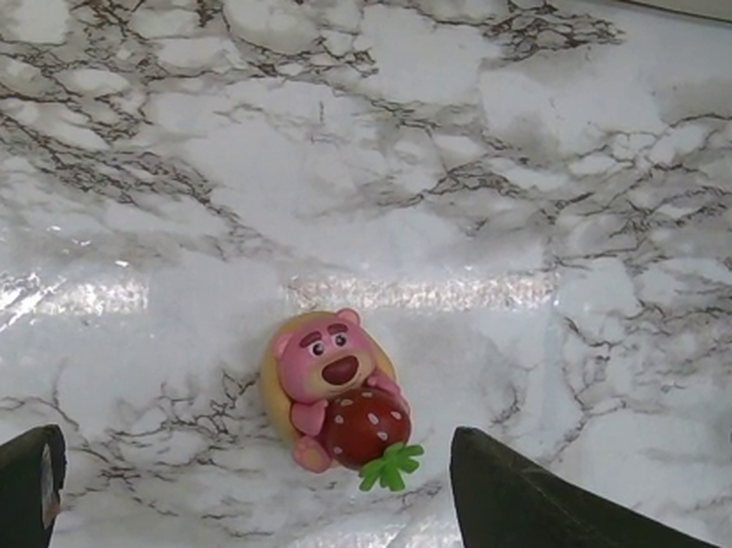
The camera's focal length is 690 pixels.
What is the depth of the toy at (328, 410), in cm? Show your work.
Actual size: about 4.9 cm
Edges: (278, 430), (397, 384)
Size in the image = sqrt((397 - 278)^2 + (430 - 384)^2) = 128 px
Depth = focal length * actual size / size in the image = 690 * 4.9 / 128 = 26.4 cm
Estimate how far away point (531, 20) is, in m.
0.310
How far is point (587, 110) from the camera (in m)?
0.316
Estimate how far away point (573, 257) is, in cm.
31.4
